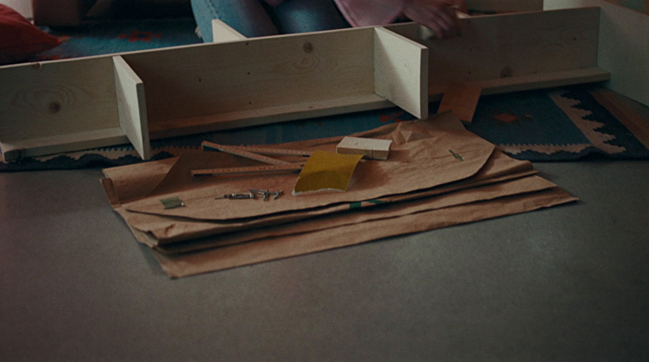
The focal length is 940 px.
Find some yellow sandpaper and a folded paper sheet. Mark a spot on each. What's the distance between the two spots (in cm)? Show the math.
Yellow sandpaper: pixel (326, 172), depth: about 169.7 cm
Folded paper sheet: pixel (323, 210), depth: about 161.1 cm
Gap in the image plane: about 6.8 cm
Depth gap = 169.7 - 161.1 = 8.6 cm
Distance = sqrt(gap in the image plane^2 + depth gap^2) = sqrt(6.8^2 + 8.6^2) = 11.0 cm
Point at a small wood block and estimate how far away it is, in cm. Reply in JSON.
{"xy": [365, 147], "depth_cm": 179.7}
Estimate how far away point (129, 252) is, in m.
1.55
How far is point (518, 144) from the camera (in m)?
1.87
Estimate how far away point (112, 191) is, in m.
1.71
